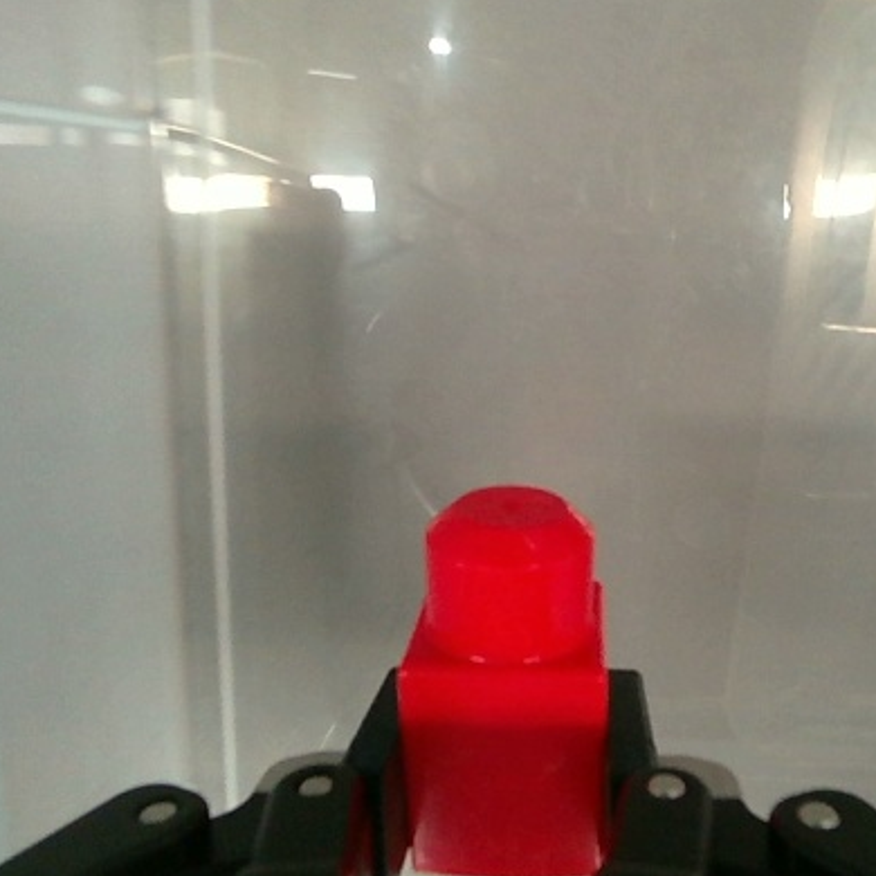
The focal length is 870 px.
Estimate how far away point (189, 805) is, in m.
0.113
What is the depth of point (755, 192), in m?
0.219
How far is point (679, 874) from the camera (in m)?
0.094
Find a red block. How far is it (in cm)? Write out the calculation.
Position in the image: (506, 699)
Endpoints: (396, 682), (607, 682)
Size in the image = 607 - 396 = 211 px
Real size: about 3.2 cm
Distance from the camera = focal length * real size / size in the image = 870 * 3.2 / 211 = 13.2 cm
